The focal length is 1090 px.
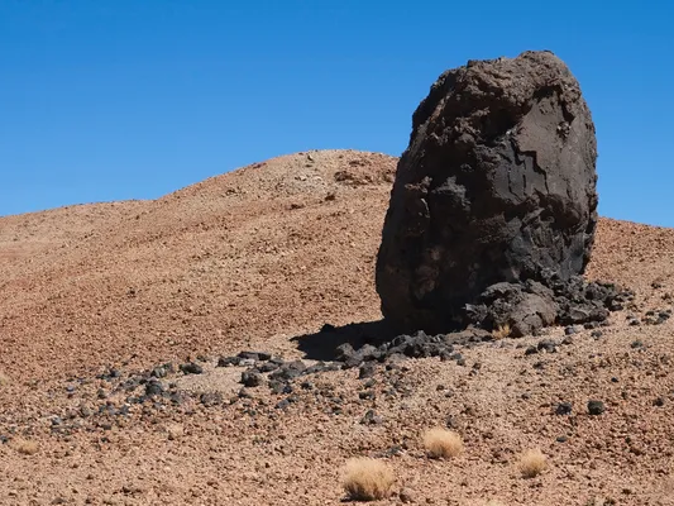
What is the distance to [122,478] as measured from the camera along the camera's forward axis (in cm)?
1063

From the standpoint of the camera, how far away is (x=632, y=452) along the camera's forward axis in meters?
10.3

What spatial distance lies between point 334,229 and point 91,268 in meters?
5.80

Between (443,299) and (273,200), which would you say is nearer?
(443,299)

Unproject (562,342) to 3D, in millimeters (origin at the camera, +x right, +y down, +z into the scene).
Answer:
(2808, 1112, 13575)

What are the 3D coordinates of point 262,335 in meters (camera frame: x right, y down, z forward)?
(-1.24, 1.38, 18.19)

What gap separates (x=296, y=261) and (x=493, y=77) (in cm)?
790

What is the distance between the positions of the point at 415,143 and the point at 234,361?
4169 millimetres

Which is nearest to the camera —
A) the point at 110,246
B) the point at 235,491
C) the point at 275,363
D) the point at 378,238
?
the point at 235,491

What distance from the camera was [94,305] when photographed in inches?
850

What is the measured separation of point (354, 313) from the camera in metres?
19.1

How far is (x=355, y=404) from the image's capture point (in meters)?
12.6

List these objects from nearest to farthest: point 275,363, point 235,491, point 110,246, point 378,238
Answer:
point 235,491, point 275,363, point 378,238, point 110,246

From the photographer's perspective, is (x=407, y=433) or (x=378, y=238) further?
(x=378, y=238)

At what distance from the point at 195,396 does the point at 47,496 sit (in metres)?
3.86

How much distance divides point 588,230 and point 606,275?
279 centimetres

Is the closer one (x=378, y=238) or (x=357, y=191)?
(x=378, y=238)

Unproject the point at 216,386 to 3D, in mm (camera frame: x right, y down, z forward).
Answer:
(-1563, 1736, 14229)

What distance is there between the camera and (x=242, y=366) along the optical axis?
1554cm

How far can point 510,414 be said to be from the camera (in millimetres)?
11590

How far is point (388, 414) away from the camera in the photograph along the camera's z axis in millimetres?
12094

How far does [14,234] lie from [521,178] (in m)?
29.6

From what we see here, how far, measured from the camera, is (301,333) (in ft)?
59.4
